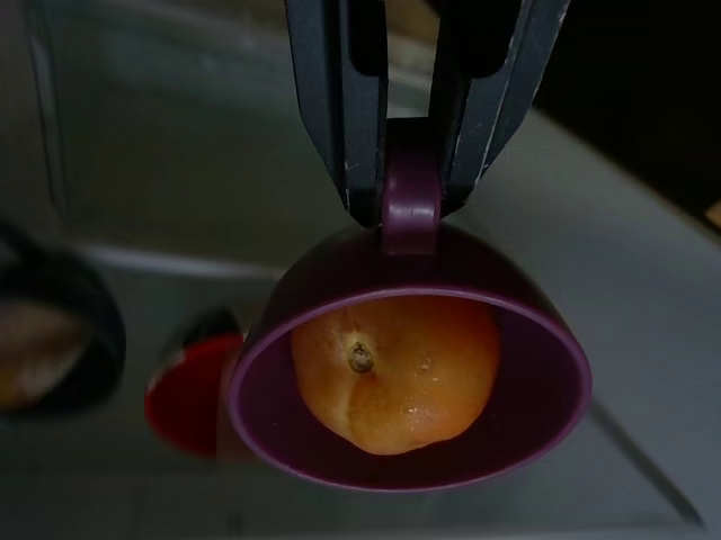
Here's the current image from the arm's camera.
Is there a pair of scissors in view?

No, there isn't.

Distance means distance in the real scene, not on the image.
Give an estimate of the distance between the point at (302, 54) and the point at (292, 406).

9.5 cm

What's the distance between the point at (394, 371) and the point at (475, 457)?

4.3 cm

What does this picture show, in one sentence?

A dark gripper holds a purple cup by its handle with a round orange-red item, resembling a tomato, inside it, while a red object and a dark cup-like object sit blurred in the background.

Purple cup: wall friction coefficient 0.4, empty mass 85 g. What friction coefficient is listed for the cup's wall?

0.4

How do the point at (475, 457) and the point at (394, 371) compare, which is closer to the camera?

The point at (394, 371)

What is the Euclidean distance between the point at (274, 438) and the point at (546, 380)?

7.1 cm

